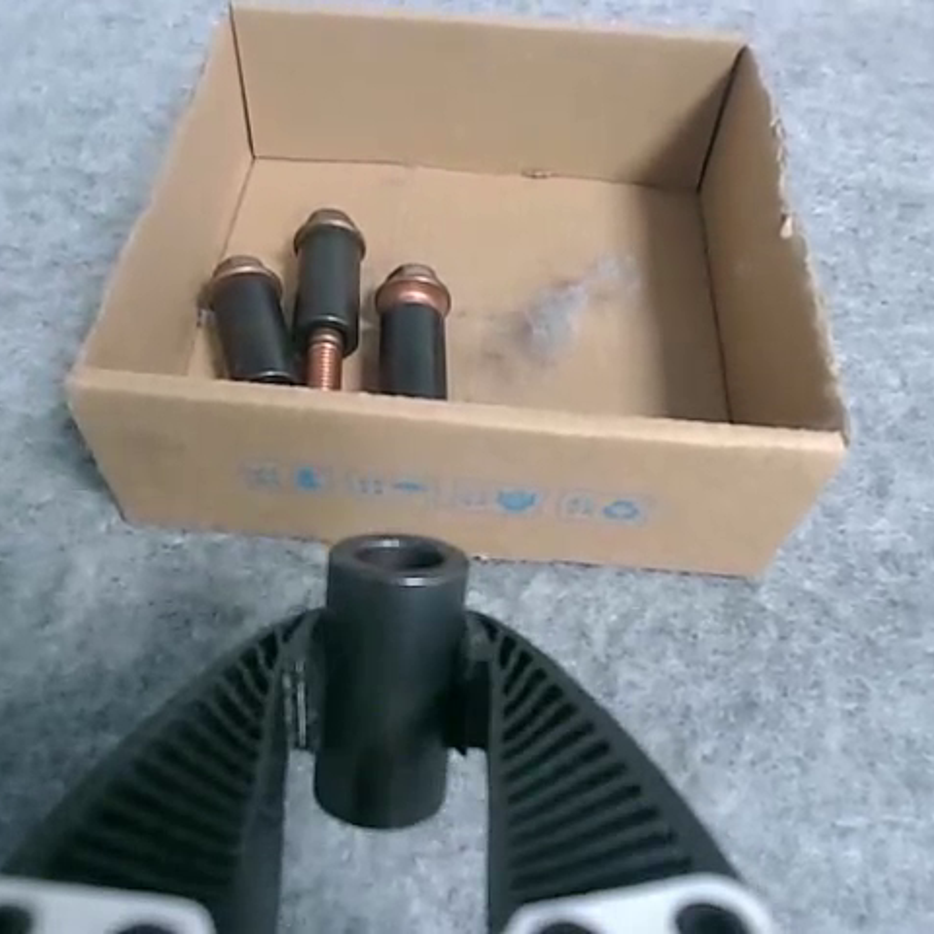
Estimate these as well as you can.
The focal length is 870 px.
The length of the black sleeve near column 390, row 645 is about 4 cm.
For the cardboard box near column 454, row 497 versus the black sleeve near column 390, row 645, the deeper object is the cardboard box.
To fit around the black sleeve near column 390, row 645, the fingers should spread 2 cm.
Measured point to point, the cardboard box near column 454, row 497 and the black sleeve near column 390, row 645 are 8 cm apart.
